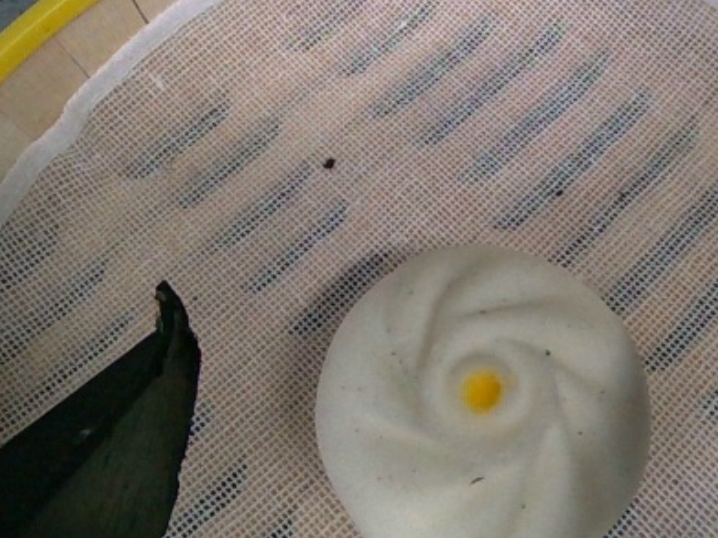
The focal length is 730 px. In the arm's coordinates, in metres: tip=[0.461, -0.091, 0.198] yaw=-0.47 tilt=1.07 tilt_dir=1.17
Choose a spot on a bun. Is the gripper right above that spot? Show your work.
Bun: pixel (482, 412)
Where the gripper would land: (492, 372)
Offset right in the image ≈ -0.001 m
Offset up in the image ≈ -0.006 m
Image right, in the arm's axes = (cos(yaw), sin(yaw)) = (cos(-0.47), sin(-0.47)) = (0.892, -0.453)
Image up, in the arm's axes = (-sin(yaw), cos(yaw)) = (0.453, 0.892)
Move = offset right · image right + offset up · image up = -0.001 · (0.892, -0.453) + (-0.006) · (0.453, 0.892) = (-0.004, -0.005) m
Goal = tip + move = (0.461, -0.091) + (-0.004, -0.005) = (0.457, -0.096) m
Length of the move = √((-0.004)² + (-0.005)²) = 0.006 m
Lined up (within 0.02 m)? 0.006 < 0.02, so yes
